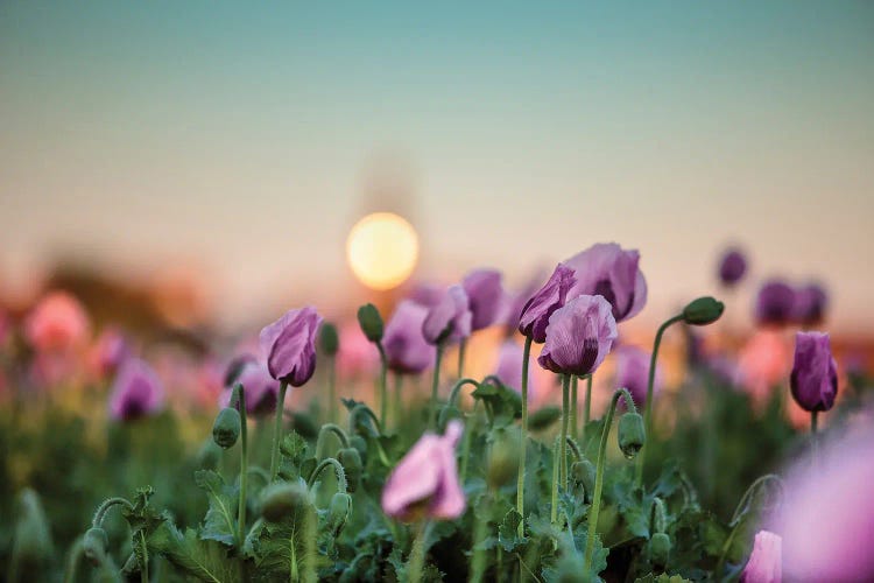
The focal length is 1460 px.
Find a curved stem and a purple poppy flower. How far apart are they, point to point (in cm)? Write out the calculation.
Curved stem: at (523, 444), depth ≈ 110.0 cm
Purple poppy flower: at (427, 479), depth ≈ 92.5 cm
Offset in the image plane ≈ 7.2 cm
Depth offset = 110.0 - 92.5 = 17.5 cm
Straight-line distance = √(offset in the image plane² + depth offset²) = √(7.2² + 17.5²) = 18.9 cm
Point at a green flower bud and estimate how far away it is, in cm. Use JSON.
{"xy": [502, 458], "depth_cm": 107.8}
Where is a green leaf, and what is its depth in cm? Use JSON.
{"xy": [218, 507], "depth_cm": 119.5}
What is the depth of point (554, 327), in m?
1.08
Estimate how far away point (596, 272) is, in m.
1.20
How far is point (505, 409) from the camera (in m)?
1.27
